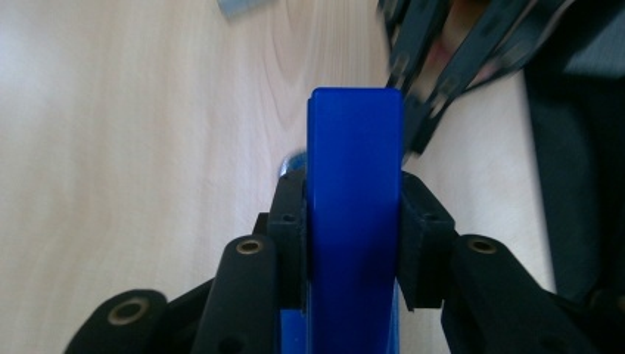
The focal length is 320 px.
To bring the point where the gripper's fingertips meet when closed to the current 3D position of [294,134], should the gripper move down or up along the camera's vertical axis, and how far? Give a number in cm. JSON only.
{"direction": "up", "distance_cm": 2.9}

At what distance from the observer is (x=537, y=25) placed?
0.345 ft

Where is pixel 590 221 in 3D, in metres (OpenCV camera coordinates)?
(0.190, 0.031, 0.216)

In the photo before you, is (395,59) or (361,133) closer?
(361,133)

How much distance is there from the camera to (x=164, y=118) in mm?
179

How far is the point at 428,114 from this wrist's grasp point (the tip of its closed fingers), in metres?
0.05

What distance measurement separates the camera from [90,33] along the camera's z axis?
194 millimetres

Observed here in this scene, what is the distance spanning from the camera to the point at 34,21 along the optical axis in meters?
0.20

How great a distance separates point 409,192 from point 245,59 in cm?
14.9

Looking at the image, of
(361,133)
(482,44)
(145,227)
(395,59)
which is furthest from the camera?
(145,227)

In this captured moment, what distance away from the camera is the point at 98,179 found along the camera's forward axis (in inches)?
6.69

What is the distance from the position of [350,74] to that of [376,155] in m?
0.13

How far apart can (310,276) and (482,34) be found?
0.323 feet

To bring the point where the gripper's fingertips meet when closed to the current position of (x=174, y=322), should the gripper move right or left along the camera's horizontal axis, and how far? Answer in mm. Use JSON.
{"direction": "left", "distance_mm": 36}

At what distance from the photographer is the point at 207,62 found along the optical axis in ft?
0.62

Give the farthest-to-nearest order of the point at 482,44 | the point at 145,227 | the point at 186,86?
the point at 186,86 → the point at 145,227 → the point at 482,44

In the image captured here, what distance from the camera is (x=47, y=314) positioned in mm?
152

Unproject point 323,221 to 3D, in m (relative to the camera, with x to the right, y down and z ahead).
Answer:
(0.003, 0.010, 0.070)

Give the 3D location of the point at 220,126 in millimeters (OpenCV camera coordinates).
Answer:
(-50, -28, 177)

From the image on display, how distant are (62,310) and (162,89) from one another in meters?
0.12

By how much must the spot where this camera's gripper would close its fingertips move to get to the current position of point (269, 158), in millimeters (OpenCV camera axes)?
(-33, -16, 60)

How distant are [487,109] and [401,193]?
13.8 cm

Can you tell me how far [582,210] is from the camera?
0.712 ft

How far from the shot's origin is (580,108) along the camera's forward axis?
246 mm

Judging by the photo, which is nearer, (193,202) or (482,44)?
(482,44)

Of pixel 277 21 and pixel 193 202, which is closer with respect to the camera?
pixel 193 202

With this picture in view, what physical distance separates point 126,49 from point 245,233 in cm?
13.5
